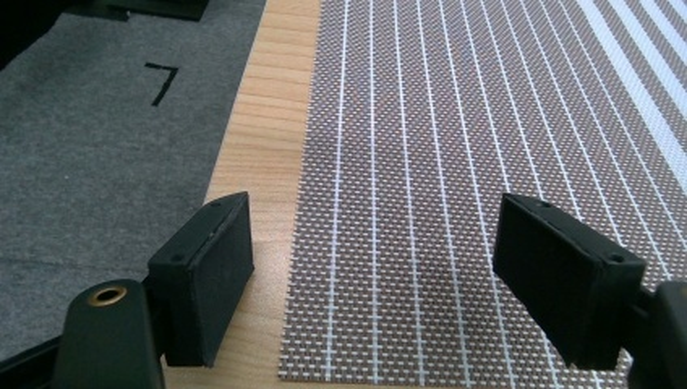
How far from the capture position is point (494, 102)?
15.3 cm

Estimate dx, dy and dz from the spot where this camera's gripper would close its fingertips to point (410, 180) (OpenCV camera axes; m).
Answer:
(0.014, -0.012, 0.013)

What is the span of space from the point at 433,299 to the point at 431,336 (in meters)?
0.011

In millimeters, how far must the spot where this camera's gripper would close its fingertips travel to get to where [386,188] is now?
15

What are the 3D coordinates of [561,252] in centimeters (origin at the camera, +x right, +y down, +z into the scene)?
(4.4, 1.2, 7.1)

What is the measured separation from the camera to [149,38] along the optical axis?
1.106 m

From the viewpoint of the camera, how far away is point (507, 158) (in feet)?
0.451

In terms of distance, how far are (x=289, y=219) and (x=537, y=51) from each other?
0.511 feet

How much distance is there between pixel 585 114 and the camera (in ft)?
0.514

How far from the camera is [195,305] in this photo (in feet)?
0.209

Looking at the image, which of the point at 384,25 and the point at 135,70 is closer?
the point at 384,25

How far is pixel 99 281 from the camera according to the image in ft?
2.339

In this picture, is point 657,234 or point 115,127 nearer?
point 657,234

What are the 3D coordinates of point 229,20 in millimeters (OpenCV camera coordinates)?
(-391, -596, 1194)

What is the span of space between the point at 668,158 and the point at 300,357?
0.171 m

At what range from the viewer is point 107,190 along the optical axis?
817 millimetres

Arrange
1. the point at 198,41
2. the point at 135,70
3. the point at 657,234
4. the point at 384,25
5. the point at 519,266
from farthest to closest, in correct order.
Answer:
the point at 198,41 → the point at 135,70 → the point at 384,25 → the point at 657,234 → the point at 519,266

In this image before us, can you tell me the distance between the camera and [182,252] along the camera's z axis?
0.215 feet

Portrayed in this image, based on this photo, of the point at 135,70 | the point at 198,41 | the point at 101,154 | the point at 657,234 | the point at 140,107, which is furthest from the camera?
the point at 198,41

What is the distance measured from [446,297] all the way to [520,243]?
31 mm

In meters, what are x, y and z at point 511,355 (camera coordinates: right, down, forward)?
(0.047, 0.045, 0.099)

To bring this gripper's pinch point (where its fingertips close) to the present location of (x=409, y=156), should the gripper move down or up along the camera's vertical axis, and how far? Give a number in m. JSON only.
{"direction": "up", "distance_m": 0.022}

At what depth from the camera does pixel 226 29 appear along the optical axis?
1165 mm

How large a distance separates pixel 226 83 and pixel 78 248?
0.576 meters

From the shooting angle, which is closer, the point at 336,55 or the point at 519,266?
the point at 519,266

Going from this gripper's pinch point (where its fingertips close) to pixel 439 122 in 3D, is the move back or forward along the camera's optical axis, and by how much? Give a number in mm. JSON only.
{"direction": "forward", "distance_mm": 30}

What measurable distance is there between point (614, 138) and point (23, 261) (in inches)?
38.22
